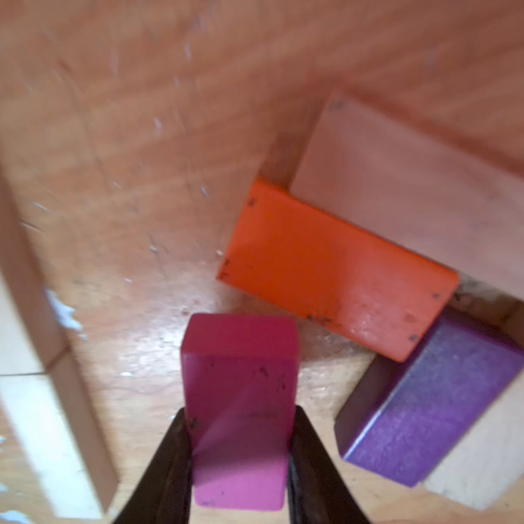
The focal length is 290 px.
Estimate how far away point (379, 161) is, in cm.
7.4
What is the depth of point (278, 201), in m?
0.078
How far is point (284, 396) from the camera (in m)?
0.072
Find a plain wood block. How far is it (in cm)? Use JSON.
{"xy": [406, 186], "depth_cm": 7.5}
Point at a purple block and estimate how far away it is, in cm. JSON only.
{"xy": [415, 402], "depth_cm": 9.3}
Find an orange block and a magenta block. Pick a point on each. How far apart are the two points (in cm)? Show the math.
Orange block: pixel (327, 271), depth ≈ 8.2 cm
Magenta block: pixel (240, 352), depth ≈ 7.0 cm
Gap across the image ≈ 3.0 cm
Depth gap = 8.2 - 7.0 = 1.2 cm
Total distance = sqrt(gap across the image^2 + depth gap^2) = sqrt(3.0^2 + 1.2^2) = 3.2 cm
